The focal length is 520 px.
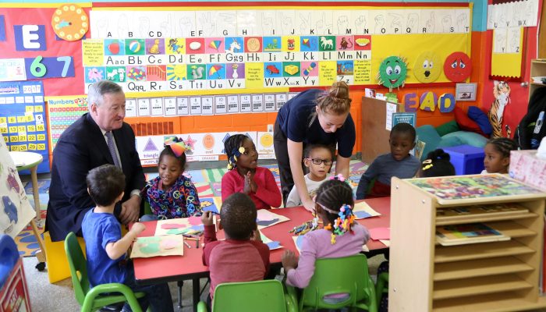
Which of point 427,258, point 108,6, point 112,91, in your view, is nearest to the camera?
point 427,258

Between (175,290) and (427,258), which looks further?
(175,290)

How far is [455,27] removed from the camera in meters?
6.54

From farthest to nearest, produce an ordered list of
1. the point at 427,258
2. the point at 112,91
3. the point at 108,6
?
the point at 108,6
the point at 112,91
the point at 427,258

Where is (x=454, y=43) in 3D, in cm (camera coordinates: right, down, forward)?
(228, -142, 656)

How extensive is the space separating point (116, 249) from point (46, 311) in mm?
1141

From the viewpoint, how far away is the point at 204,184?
18.4 ft

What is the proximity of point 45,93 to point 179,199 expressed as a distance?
11.0 feet

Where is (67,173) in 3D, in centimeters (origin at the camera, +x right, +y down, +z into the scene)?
(-111, 10, 282)

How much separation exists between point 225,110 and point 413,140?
10.2 feet

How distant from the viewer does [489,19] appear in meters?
6.52

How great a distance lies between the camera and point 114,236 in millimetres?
2252

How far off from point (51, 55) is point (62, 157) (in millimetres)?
3195

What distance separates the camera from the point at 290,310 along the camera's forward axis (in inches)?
81.2

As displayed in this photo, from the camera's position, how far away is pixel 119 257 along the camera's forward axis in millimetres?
2287

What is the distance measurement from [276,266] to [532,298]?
0.99m

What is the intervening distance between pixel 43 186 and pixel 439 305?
189 inches

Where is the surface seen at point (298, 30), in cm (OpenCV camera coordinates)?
(30, -146, 609)

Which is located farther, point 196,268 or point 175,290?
point 175,290

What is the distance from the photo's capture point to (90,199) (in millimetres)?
2840

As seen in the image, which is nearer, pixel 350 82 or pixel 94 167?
pixel 94 167

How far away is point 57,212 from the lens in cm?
292

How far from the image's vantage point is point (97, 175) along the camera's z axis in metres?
2.36
